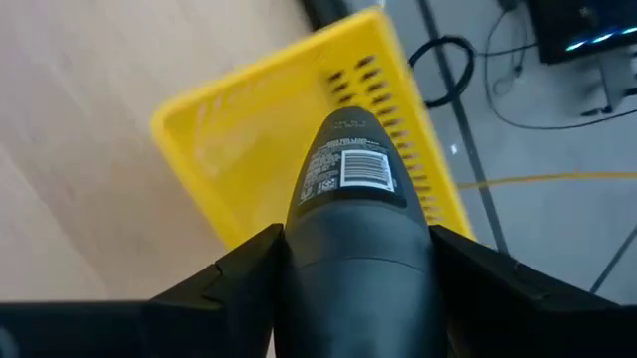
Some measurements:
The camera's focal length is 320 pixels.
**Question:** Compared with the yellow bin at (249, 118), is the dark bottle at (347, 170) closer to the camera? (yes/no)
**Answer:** yes

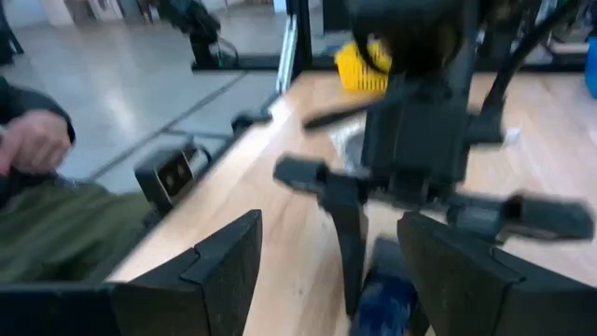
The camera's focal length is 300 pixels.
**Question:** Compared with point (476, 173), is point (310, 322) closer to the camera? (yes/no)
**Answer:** yes

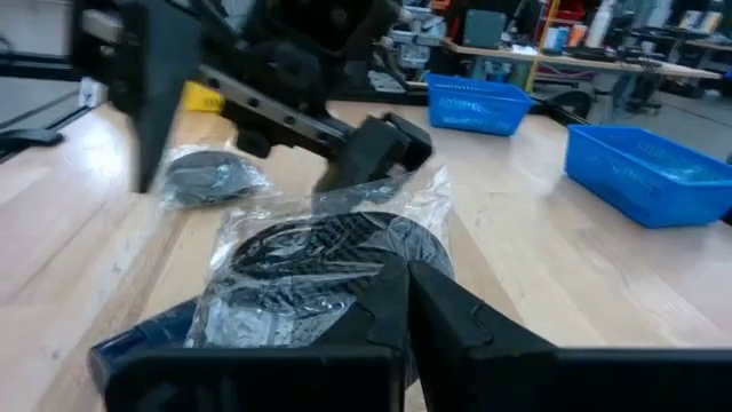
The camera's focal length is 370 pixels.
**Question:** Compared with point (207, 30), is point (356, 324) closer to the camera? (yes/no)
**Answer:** yes

